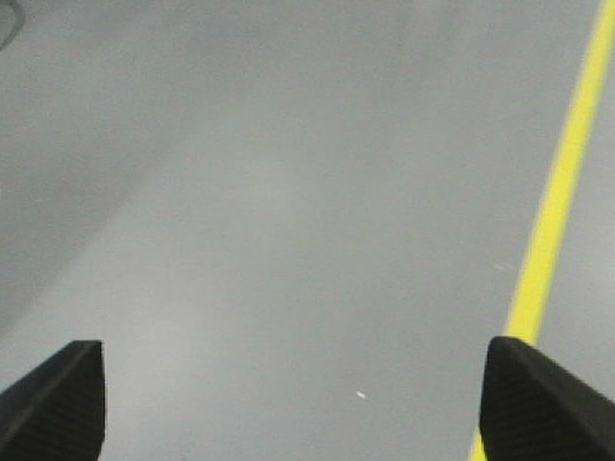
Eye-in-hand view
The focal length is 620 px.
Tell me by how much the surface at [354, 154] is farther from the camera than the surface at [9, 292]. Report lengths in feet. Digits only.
1.0
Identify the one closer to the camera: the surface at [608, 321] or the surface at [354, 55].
surface at [608, 321]
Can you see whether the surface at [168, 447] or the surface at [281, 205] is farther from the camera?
surface at [281, 205]
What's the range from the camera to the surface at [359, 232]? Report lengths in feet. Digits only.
4.8
